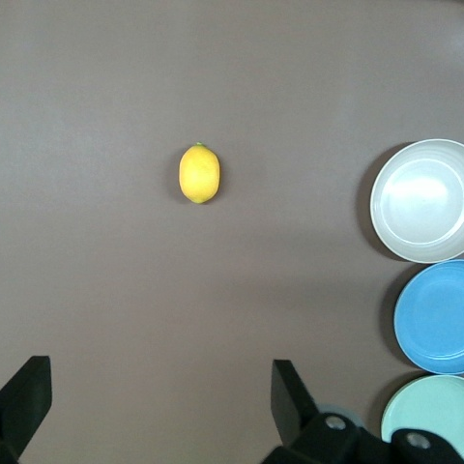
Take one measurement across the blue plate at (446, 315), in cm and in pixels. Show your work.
Real size ≈ 19.1 cm
Opposite edges: (442, 262), (442, 373)
Size in pixels = 373 − 262 = 111 px
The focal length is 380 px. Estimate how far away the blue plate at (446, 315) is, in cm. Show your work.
Distance from the camera = focal length × real size / size in pixels = 380 × 19.1 / 111 = 65.4 cm
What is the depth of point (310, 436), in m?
0.10
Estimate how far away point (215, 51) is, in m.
0.58
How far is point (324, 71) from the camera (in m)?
0.59
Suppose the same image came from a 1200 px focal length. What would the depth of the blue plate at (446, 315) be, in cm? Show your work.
Distance from the camera = focal length × real size / size in pixels = 1200 × 19.1 / 111 = 206.5 cm
